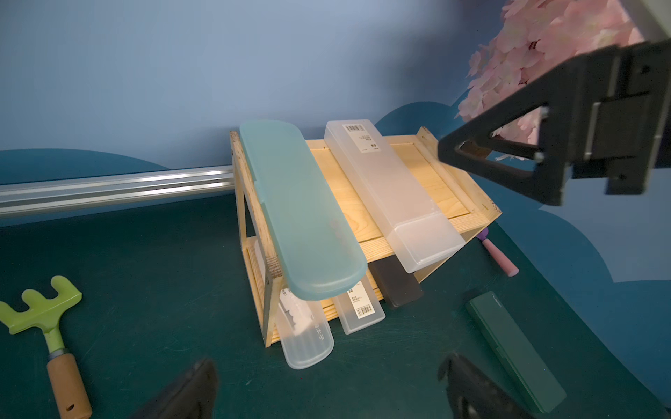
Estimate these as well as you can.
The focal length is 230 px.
Pixel (339, 245) or pixel (492, 302): which one is farther away from the camera?
[a] pixel (339, 245)
[b] pixel (492, 302)
b
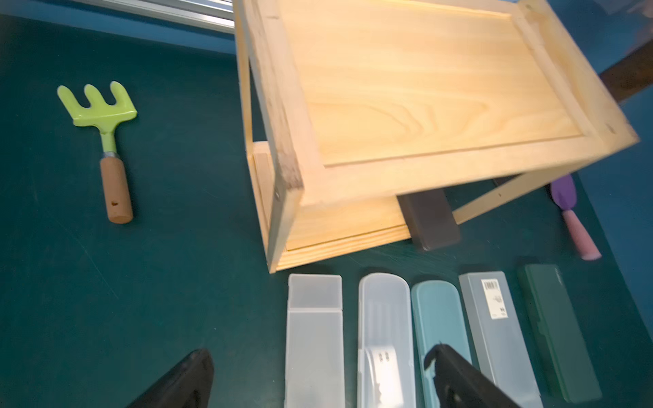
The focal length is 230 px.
Pixel (294, 310) or pixel (180, 106): which one is farther away from the camera?
[a] pixel (180, 106)
[b] pixel (294, 310)
a
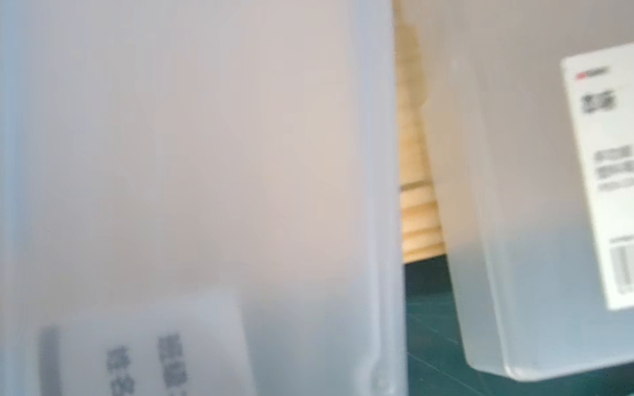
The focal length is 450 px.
Pixel (500, 308) or pixel (461, 357): which one is farther away from the camera?
[a] pixel (461, 357)
[b] pixel (500, 308)
a
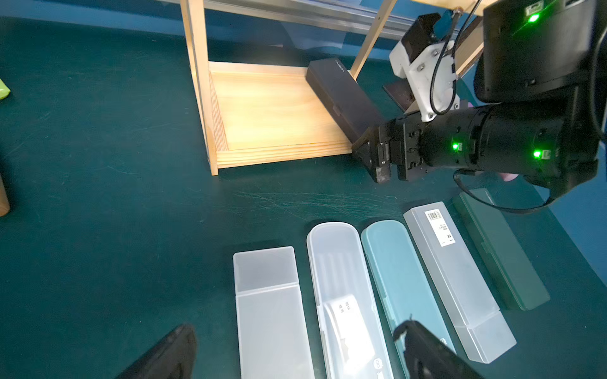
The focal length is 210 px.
Pixel (123, 54) or pixel (351, 355): which one is farther away from the camera?
[a] pixel (351, 355)
[b] pixel (123, 54)
b
